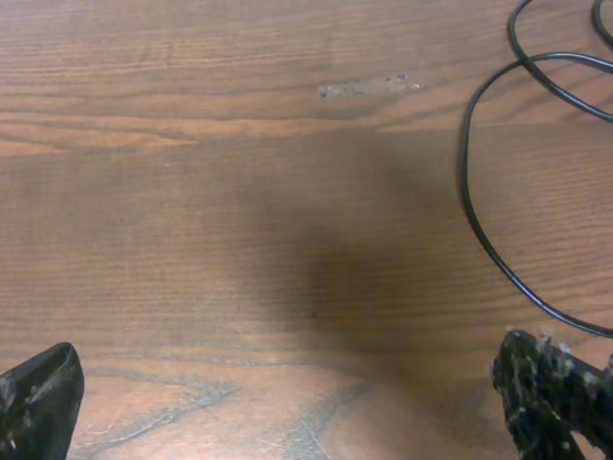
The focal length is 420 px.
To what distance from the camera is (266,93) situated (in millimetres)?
339

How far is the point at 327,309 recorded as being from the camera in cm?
27.2

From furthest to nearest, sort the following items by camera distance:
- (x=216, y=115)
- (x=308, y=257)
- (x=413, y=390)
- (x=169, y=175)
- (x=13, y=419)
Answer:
(x=216, y=115), (x=169, y=175), (x=308, y=257), (x=413, y=390), (x=13, y=419)

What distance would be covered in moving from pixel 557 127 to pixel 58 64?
1.370 feet

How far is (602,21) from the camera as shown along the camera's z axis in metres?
0.374

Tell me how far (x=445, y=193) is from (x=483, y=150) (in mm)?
50

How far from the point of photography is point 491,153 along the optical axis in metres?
0.319

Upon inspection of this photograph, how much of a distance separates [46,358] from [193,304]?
19.4cm

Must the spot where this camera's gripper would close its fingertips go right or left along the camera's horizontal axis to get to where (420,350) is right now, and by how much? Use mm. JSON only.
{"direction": "right", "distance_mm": 78}

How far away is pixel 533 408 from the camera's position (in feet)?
0.277

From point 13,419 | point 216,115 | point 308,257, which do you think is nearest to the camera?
point 13,419

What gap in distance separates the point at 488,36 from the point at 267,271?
28.0 centimetres

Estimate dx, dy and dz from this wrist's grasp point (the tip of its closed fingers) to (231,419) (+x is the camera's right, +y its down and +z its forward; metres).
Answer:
(-0.038, 0.079, 0.150)

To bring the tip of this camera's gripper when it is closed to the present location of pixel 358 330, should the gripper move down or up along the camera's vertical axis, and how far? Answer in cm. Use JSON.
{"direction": "down", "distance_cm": 2.9}

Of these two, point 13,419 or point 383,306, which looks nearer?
point 13,419

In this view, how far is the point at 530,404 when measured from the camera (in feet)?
0.279

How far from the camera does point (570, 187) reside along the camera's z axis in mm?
310

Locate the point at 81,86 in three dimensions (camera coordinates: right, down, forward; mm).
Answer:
(-193, -123, 340)

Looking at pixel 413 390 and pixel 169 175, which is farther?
pixel 169 175

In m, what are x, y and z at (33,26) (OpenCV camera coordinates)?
(-0.255, -0.191, 0.367)

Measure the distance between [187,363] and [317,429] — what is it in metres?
0.089

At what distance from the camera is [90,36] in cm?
36.2

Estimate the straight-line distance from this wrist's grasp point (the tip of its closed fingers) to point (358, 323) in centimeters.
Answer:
18.0

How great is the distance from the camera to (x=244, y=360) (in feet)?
0.846

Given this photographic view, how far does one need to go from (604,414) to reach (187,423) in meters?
0.229

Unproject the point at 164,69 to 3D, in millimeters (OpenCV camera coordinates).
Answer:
(-123, -138, 348)
